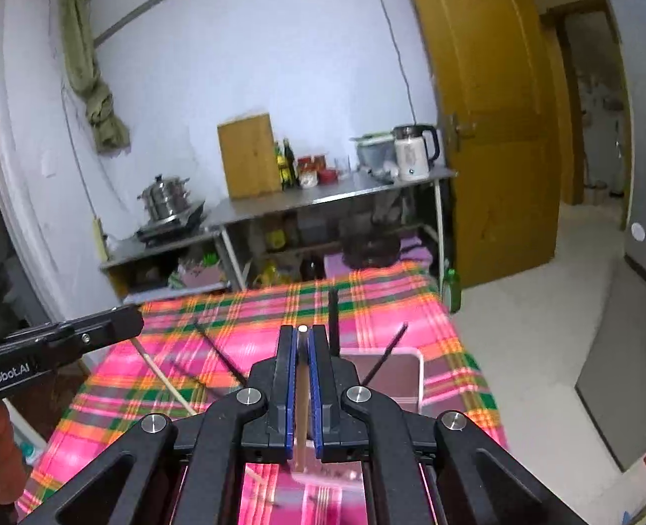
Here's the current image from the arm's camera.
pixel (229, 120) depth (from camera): 1.52 meters.
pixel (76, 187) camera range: 1.16 meters.
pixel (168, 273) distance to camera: 1.51 meters.
